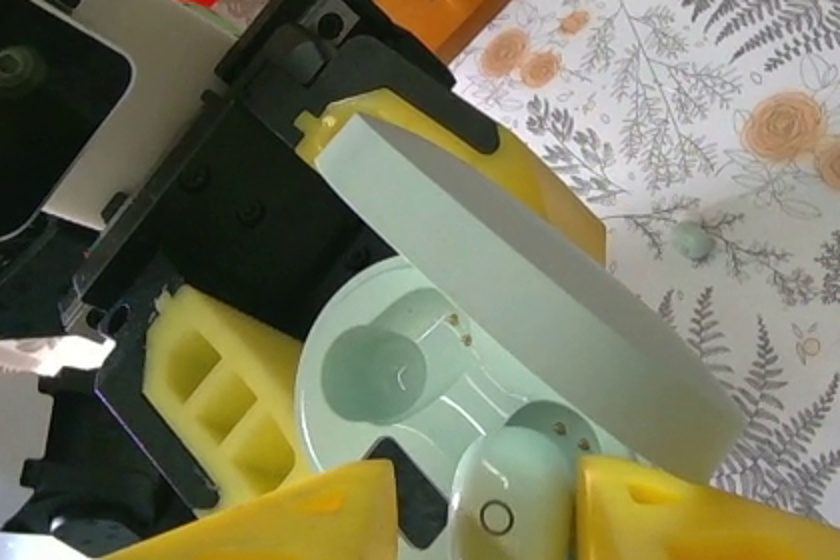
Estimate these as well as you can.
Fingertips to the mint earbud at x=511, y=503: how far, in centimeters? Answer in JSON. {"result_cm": 0.4}
